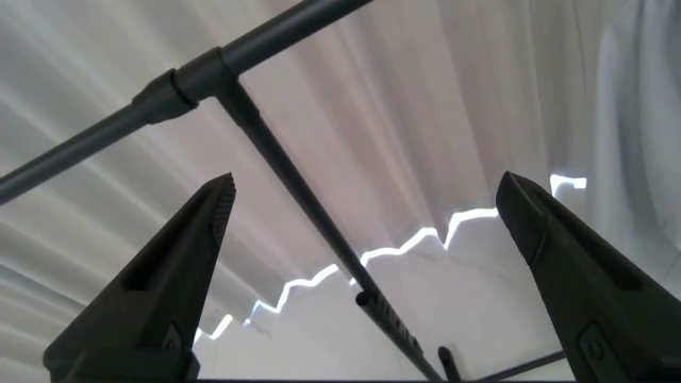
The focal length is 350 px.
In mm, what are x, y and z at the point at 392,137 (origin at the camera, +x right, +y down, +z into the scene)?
(171, -170, 1070)

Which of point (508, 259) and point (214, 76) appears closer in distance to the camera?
point (214, 76)

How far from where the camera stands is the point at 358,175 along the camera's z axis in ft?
3.757

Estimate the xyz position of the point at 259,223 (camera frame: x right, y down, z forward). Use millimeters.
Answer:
(-269, 109, 1196)

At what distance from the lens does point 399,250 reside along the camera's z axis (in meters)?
1.403

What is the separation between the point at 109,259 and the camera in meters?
1.168

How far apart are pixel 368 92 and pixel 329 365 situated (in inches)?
36.67

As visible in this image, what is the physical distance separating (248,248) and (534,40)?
44.20 inches

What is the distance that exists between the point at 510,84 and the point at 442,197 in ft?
1.445

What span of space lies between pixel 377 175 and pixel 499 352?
0.652m

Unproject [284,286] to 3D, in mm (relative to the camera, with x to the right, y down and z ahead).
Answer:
(-219, 396, 1446)

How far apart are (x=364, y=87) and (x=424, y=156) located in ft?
1.080

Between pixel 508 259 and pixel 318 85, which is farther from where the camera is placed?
pixel 508 259

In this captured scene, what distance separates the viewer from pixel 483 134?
112.1 cm

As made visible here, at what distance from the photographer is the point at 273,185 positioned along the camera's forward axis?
1101 millimetres

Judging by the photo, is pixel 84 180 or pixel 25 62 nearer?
pixel 25 62

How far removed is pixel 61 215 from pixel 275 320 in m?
0.844

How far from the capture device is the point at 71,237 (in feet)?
3.568

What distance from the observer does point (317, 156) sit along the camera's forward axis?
107.7 centimetres

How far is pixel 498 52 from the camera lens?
37.63 inches

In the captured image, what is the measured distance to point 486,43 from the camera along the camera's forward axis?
3.061 feet

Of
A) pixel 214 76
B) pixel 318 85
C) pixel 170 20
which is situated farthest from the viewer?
pixel 318 85

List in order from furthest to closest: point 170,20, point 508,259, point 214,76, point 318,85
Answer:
point 508,259 → point 318,85 → point 170,20 → point 214,76
